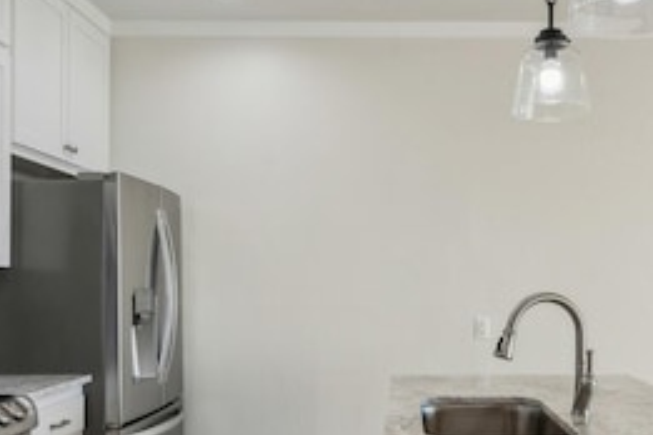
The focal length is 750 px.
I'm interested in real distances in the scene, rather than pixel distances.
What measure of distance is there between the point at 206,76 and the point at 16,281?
1.50 m

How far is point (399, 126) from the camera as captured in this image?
3955 mm

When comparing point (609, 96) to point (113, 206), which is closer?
point (113, 206)

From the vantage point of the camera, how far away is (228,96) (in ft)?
13.3

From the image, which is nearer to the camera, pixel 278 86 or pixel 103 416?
pixel 103 416

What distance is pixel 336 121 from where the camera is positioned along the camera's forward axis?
3.99 m

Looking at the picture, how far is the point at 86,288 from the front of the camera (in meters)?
3.08

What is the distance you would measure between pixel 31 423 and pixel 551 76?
192 cm

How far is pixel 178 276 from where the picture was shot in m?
3.62

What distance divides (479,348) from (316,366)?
2.78ft

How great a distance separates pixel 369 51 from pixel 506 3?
0.75 m

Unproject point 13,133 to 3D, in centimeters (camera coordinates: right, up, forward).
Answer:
(-117, 30, 310)

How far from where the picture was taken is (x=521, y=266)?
380 cm

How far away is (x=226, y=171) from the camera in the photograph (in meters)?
4.02

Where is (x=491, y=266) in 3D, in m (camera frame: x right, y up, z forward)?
(0.87, -0.26, 3.82)

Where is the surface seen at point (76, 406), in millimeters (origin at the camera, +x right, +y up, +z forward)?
(-938, -731, 2950)

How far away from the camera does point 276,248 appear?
396cm

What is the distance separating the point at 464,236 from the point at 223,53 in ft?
5.09

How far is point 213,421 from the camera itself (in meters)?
3.90

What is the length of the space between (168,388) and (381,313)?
1111mm
